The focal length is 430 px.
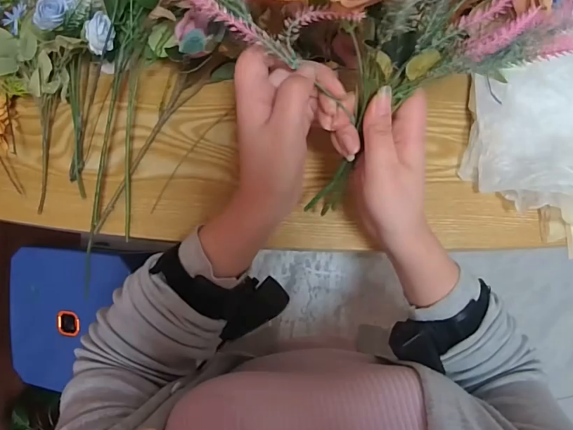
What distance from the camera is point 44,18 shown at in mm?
357

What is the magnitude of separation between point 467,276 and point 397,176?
13.0 centimetres

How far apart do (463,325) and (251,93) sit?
265mm

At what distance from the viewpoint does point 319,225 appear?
43.3 centimetres

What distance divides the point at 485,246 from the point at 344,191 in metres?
0.18

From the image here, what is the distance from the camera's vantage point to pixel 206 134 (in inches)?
17.72

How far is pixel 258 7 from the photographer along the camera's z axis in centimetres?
35.8

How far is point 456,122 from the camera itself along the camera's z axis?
453 millimetres

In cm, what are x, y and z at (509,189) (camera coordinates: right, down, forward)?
(23.8, -2.0, 41.8)

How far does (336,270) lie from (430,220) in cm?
18.6

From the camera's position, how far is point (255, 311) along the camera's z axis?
0.37 metres

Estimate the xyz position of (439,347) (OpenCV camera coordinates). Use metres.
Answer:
(0.136, 0.125, 0.365)

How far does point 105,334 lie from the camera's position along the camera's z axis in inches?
13.62

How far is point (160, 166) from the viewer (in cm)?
44.7

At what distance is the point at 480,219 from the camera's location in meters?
0.44

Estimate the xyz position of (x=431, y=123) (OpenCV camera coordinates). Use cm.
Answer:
(16.1, -10.0, 45.3)
